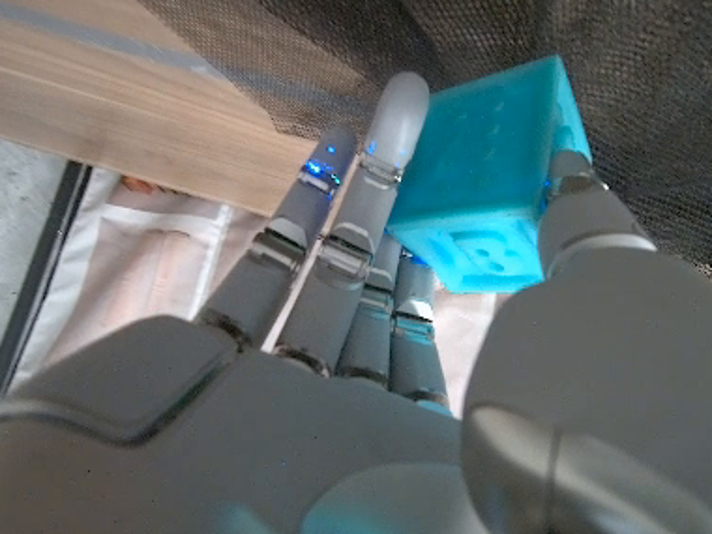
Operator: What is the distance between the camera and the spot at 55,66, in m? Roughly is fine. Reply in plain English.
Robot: The distance between the lens and the spot at 55,66 is 0.39 metres.
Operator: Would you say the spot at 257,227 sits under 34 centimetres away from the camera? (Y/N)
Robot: N
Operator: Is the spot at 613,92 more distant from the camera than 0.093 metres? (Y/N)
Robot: Y
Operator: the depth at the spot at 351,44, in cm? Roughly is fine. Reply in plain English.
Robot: The spot at 351,44 has a depth from the camera of 26 centimetres.
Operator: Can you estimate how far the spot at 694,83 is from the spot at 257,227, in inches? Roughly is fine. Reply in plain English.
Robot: The distance of the spot at 257,227 from the spot at 694,83 is about 19 inches.
